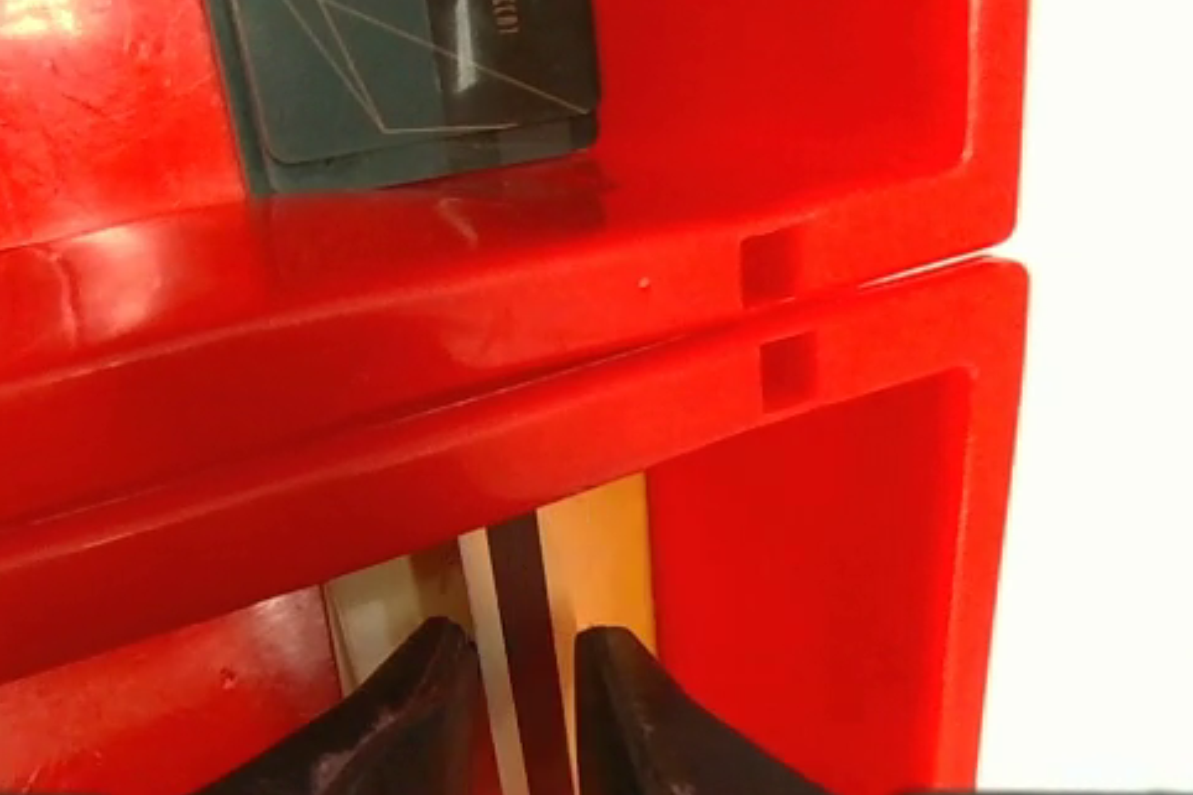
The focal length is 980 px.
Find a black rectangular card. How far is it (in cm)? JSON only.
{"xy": [412, 55], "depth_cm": 13.9}
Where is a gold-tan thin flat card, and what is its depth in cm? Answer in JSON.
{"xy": [612, 565], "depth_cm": 18.1}
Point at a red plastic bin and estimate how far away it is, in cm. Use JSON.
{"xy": [501, 429], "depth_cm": 8.3}
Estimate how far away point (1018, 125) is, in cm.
10.0
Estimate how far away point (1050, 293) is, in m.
0.23
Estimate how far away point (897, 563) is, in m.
0.12
